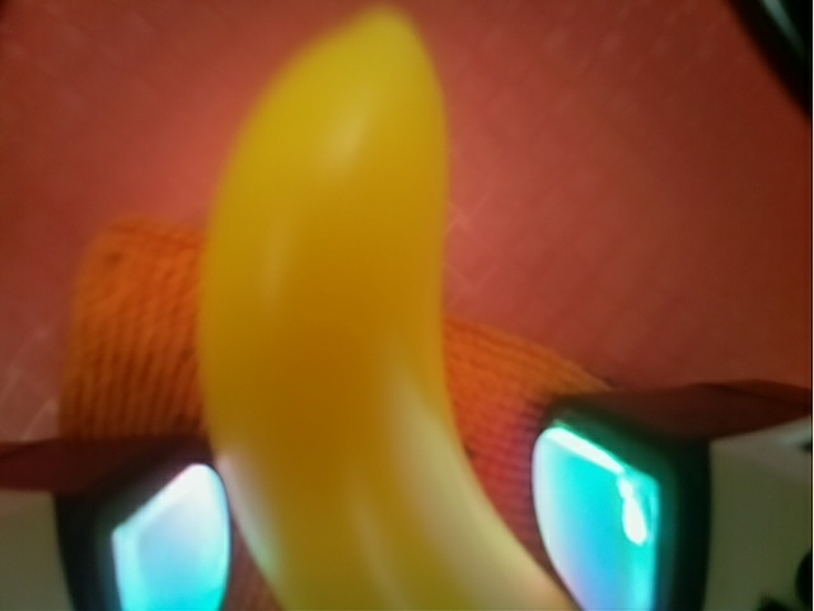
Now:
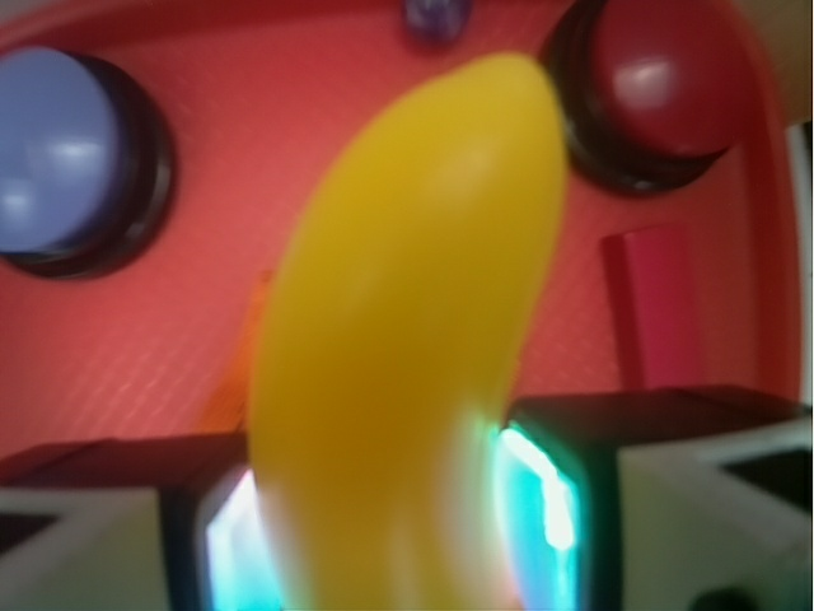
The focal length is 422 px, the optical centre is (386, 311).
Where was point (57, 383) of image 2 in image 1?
out of view
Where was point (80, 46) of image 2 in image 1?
out of view
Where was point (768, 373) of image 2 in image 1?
out of view
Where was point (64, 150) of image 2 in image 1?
out of view
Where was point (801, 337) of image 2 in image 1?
out of view
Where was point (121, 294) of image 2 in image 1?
out of view
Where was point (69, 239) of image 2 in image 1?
out of view
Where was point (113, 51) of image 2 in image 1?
out of view
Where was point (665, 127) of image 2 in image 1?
out of view
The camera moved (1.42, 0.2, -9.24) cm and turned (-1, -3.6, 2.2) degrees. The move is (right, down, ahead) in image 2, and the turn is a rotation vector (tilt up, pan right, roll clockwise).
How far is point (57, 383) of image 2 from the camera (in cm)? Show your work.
Match in image 1: out of view, so can't triangulate
Depth ≈ 16.2 cm
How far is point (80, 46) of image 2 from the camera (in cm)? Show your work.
Match in image 1: out of view, so can't triangulate
Depth ≈ 15.3 cm
